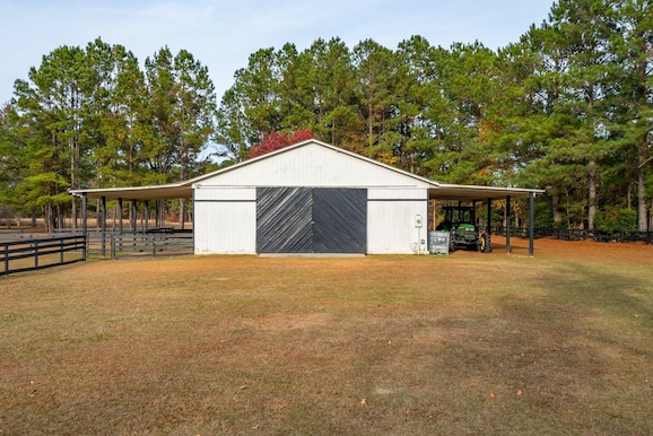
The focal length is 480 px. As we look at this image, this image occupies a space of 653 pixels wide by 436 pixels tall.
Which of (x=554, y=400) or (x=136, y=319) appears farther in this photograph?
(x=136, y=319)

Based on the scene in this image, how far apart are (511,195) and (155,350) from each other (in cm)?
1904

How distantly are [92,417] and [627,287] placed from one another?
11.6m

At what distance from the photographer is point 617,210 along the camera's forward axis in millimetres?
29877

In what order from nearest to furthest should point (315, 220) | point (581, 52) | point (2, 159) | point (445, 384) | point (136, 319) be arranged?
1. point (445, 384)
2. point (136, 319)
3. point (315, 220)
4. point (581, 52)
5. point (2, 159)

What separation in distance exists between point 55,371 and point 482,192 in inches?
742

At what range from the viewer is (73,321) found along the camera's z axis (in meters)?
7.34

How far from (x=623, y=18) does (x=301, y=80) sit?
24.4m

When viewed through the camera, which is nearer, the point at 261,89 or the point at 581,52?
the point at 581,52

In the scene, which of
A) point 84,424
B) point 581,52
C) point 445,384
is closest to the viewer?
point 84,424

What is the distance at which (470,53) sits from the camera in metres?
42.4

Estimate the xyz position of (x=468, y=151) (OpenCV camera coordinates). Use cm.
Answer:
(1011, -473, 3405)

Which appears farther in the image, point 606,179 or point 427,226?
point 606,179

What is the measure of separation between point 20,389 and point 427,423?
3.83 metres

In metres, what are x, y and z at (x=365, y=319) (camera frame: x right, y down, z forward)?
(0.62, 1.61, 7.63)

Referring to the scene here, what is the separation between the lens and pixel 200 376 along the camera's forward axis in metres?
4.95

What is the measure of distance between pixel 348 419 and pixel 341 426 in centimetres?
14

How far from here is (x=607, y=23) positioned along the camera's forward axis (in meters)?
28.0

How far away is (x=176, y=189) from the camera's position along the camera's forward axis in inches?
748

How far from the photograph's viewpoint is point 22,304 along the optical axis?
28.5ft

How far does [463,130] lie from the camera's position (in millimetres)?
36494

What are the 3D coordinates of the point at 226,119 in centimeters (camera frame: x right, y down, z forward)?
(-940, -930, 4430)

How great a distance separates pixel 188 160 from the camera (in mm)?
42715
